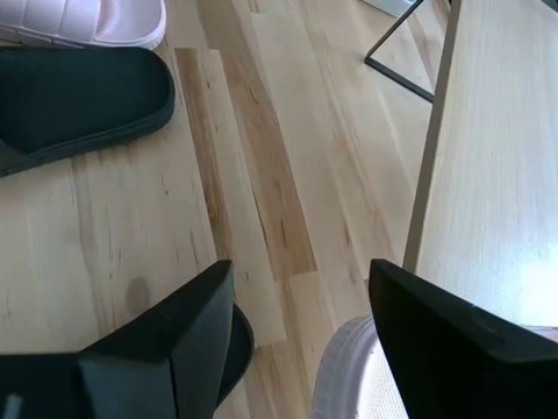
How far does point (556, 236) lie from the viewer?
0.250 metres

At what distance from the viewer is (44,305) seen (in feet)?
0.828

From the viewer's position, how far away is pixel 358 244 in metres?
0.366

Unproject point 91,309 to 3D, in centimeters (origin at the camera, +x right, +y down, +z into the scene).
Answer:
(-13.4, 7.1, 26.3)

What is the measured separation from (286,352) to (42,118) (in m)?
0.256

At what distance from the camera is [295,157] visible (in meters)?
0.368

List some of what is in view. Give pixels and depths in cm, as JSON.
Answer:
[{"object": "shelf board", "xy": [520, 175], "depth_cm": 25.4}]

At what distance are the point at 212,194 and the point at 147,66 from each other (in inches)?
4.58

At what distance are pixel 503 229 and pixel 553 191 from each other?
0.216ft

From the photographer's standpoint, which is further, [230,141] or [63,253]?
[230,141]

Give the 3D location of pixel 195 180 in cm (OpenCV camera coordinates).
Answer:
(-7.1, -2.4, 32.1)

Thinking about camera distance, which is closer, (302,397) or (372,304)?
(372,304)

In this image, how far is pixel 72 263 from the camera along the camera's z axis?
0.267 metres

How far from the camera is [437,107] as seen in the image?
0.247 meters

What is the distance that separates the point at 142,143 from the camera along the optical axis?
1.026 ft

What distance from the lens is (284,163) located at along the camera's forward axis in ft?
1.181

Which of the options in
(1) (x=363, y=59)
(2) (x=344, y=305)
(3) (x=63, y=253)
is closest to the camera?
(3) (x=63, y=253)

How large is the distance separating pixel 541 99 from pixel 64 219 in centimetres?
37.1
